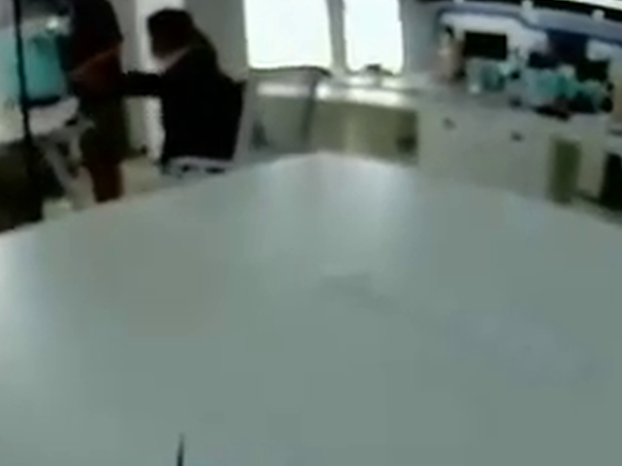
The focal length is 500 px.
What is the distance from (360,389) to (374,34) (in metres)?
6.181

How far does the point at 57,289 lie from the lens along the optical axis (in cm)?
48.6

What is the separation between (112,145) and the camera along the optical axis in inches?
95.32

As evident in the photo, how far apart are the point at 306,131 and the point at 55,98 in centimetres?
96.2

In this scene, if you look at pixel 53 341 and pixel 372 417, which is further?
pixel 53 341

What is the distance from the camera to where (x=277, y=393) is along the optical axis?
346 millimetres

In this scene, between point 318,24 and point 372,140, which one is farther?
point 318,24

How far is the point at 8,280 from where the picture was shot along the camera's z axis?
50.6 centimetres

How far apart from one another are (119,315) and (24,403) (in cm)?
14.5

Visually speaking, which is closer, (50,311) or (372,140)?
(50,311)

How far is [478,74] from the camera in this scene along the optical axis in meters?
4.885

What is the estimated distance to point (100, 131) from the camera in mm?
2348

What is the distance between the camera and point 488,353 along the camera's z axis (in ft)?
1.356

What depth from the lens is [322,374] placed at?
373 mm

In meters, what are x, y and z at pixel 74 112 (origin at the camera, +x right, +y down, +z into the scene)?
(-1.109, -0.622, 2.210)

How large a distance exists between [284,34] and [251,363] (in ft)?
16.953

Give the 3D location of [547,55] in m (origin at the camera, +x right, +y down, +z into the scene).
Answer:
(2.661, -1.941, 4.811)

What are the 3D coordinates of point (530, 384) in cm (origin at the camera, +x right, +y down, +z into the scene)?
(18.6, 11.2, 37.1)

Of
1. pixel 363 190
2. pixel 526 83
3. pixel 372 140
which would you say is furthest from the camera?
pixel 526 83

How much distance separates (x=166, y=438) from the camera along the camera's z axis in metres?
0.292

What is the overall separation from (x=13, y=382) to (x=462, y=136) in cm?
254.6

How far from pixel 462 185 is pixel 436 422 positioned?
2.360ft

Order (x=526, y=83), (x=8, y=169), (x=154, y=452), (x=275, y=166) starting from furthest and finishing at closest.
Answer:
(x=526, y=83) > (x=8, y=169) > (x=275, y=166) > (x=154, y=452)
